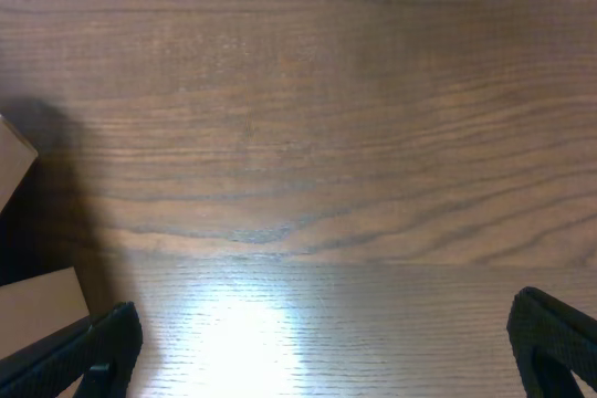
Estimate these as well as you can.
> Tell me the sideways offset of the box at (0,155) relative to the end effector. Measure in mm. Positive means right.
-230
> How far must the jaws travel forward to reach the level of the box at (0,155) (mm)?
176
